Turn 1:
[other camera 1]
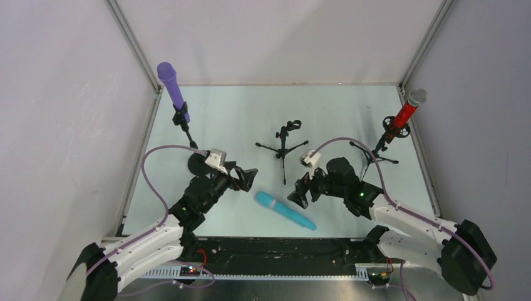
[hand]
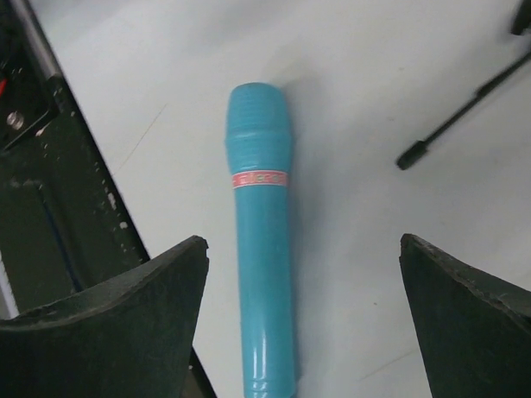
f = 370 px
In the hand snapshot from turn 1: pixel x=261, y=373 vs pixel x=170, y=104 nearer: pixel x=261, y=373
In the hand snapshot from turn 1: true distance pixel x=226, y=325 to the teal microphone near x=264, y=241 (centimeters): 7
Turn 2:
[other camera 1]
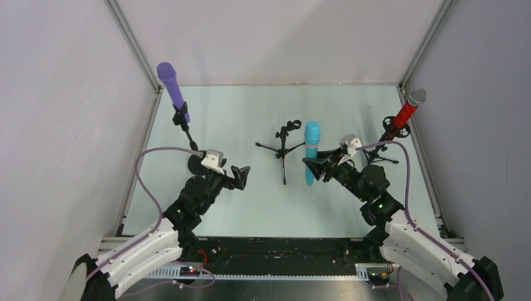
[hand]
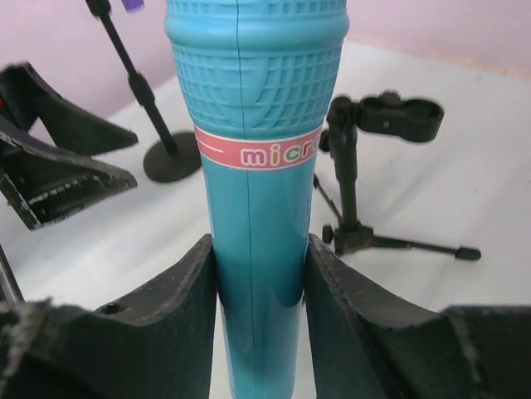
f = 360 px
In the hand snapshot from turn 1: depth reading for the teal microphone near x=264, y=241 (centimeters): 24
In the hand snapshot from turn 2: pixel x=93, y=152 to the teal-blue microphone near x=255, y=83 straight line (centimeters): 34
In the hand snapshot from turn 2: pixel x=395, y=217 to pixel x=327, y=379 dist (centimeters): 35
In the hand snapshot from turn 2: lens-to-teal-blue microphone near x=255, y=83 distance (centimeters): 8
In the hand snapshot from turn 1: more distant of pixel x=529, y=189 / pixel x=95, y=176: pixel x=95, y=176
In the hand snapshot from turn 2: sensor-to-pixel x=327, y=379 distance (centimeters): 9
